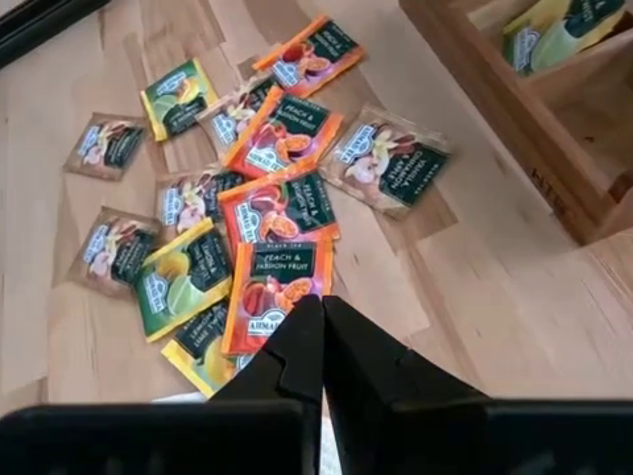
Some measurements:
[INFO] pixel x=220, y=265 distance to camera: 29 cm
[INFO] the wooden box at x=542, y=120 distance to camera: 22 cm
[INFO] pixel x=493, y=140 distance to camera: 28 cm
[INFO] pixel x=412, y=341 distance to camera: 24 cm
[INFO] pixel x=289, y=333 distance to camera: 8 cm
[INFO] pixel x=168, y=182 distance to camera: 34 cm
